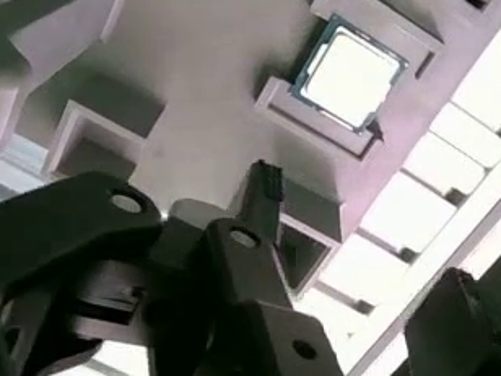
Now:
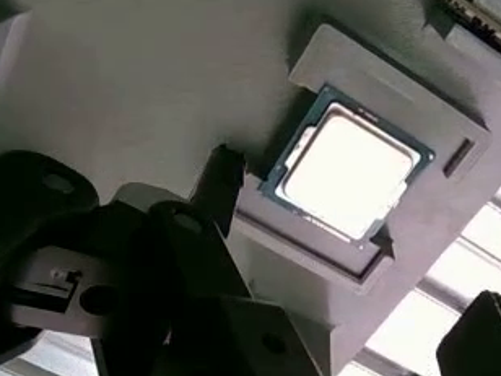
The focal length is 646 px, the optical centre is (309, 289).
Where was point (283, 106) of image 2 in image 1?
[305, 33]
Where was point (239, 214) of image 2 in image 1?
[275, 110]
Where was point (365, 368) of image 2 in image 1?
[365, 241]
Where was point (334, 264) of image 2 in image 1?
[341, 147]
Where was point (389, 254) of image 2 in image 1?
[380, 139]
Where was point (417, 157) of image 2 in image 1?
[397, 65]
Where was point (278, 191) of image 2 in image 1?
[302, 91]
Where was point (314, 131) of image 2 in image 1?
[327, 46]
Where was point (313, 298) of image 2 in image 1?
[325, 177]
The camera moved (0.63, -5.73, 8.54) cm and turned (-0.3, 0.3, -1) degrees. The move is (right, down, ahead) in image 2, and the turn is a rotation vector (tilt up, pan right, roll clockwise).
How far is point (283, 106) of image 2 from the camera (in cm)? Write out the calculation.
Same point in image 1: (305, 33)
Lens distortion: small
Without the rotation = (305, 33) rotated by (0.3, -0.3, 1) degrees = (306, 29)
Disparity in y = 29 - 106 = -77 px
Pixels from centre = 29 - 289 = -260 px
Depth = (focal length · move down - pixels from centre · move ahead) / disparity = (646 · (-5.73) - (-260) · 8.54) / (-77) = (-3701.58 - (-2220.4)) / (-77) = -1481.18 / (-77) = 19.2 cm
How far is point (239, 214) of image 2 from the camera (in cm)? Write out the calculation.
Same point in image 1: (275, 110)
Lens distortion: small
Without the rotation = (275, 110) rotated by (0.3, -0.3, 1) degrees = (275, 106)
Disparity in y = 106 - 214 = -108 px
Pixels from centre = 106 - 289 = -183 px
Depth = (focal length · move down - pixels from centre · move ahead) / disparity = (646 · (-5.73) - (-183) · 8.54) / (-108) = (-3701.58 - (-1562.82)) / (-108) = -2138.76 / (-108) = 19.8 cm
